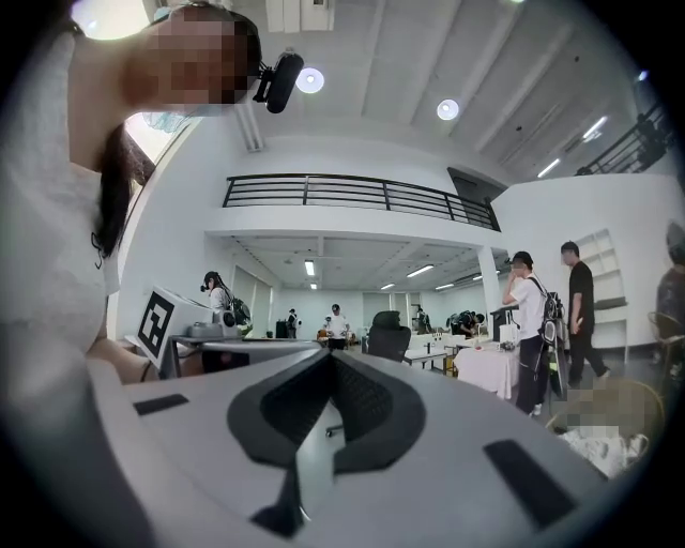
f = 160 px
What is the true 3D distance from point (234, 197) to point (265, 233)? In metres, please. A rough figure will do.
~1.1 meters
Find the depth of point (265, 233). In metres, please. A rough figure will do.
~2.6 meters
Which of point (240, 271) and point (425, 350) is at the front, depth-wise?
point (425, 350)
How far apart, point to point, are point (425, 350) and point (236, 149)? In metres, please. A rough figure will do.
~5.4 meters
How much distance separates the camera from point (241, 166)? In metres, please. A rough figure will do.
~2.9 meters
How far off is point (218, 261) from whoever took this picture? In metres, please. A rough figure will do.
~2.7 meters
